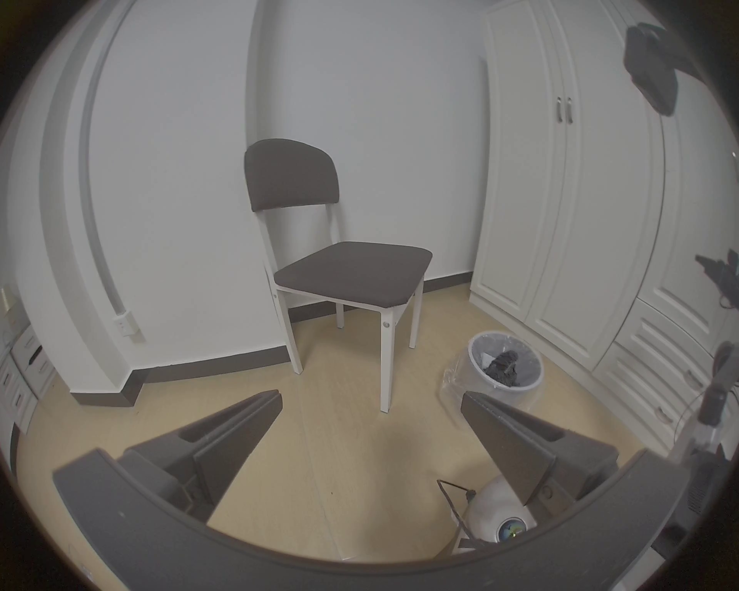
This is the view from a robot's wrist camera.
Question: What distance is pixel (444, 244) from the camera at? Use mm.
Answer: 1175 millimeters

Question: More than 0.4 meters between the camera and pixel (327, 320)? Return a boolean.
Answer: true

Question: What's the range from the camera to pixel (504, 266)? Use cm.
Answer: 89.0 centimeters

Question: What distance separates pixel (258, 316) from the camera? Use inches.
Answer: 26.2 inches

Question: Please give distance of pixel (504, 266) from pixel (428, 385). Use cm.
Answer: 70.5 centimeters

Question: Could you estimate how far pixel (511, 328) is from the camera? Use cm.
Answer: 91.9 centimeters

